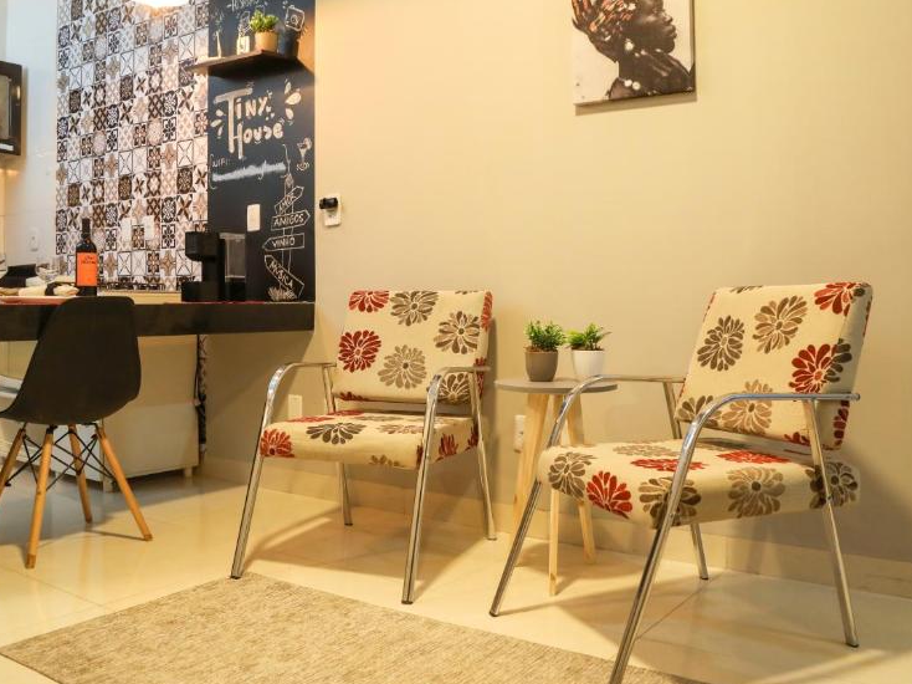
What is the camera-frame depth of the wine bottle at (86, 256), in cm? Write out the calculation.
Edge pixels: (86, 217), (86, 295)
True size parallel to the image plane ≈ 26.3 cm
Apparent size = 295 - 217 = 78 px
Focal length ≈ 810 px
Depth = focal length × true size / apparent size = 810 × 26.3 / 78 = 273.1 cm
